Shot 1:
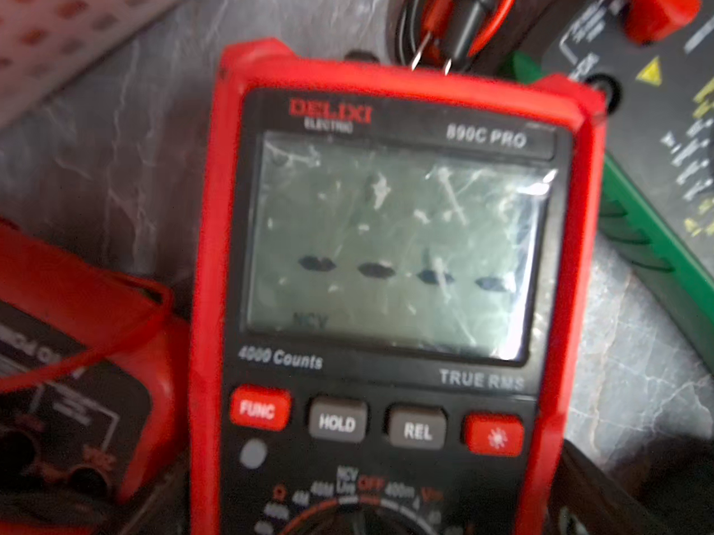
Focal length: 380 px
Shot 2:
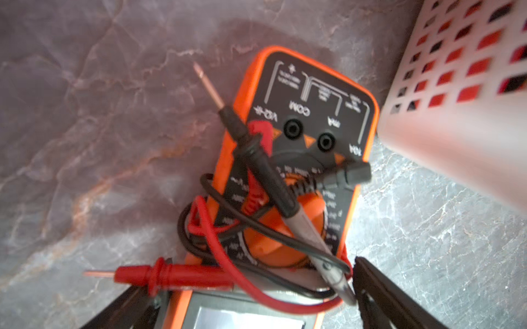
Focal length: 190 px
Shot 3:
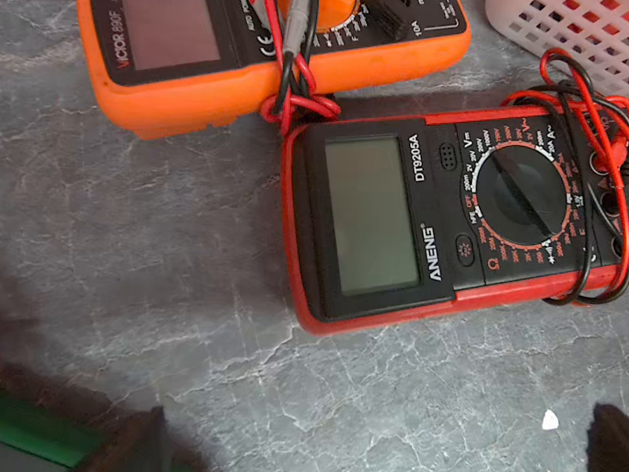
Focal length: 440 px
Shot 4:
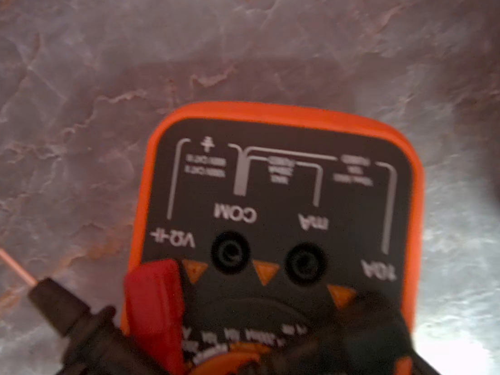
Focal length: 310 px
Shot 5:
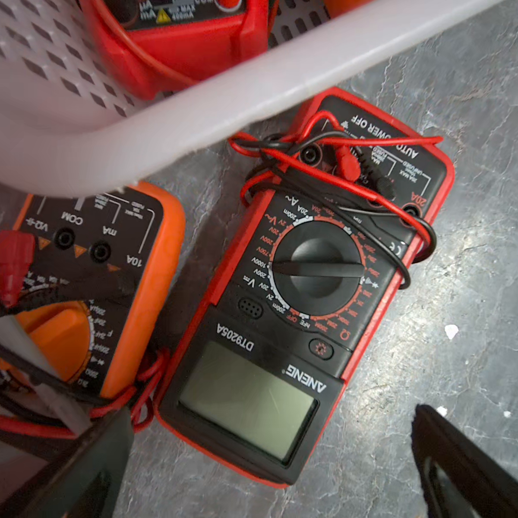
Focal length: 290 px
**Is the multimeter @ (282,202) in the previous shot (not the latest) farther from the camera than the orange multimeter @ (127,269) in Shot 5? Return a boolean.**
False

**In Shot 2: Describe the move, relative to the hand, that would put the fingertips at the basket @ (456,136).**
Right: 8.3 centimetres; up: 6.2 centimetres; forward: 1.3 centimetres.

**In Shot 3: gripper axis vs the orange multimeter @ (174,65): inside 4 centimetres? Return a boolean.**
False

